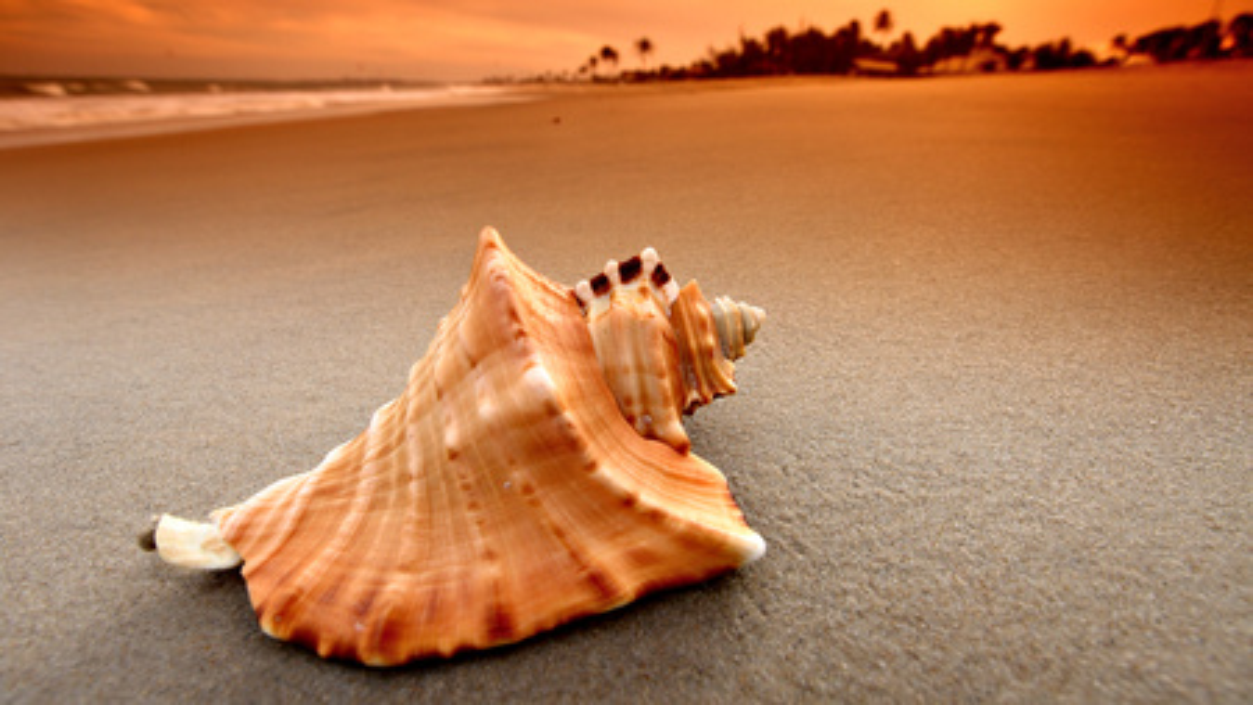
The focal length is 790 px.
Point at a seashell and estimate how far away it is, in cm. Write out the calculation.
Location: (502, 475)
Endpoints: (257, 603), (758, 324)
Apparent span = sqrt((758 - 257)**2 + (603 - 324)**2) = 573 px
Real span ~ 12.5 cm
Depth = focal length * real span / apparent span = 790 * 12.5 / 573 = 17.2 cm
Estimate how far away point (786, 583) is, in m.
0.18
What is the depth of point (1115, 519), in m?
0.19
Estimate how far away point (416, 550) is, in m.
0.17
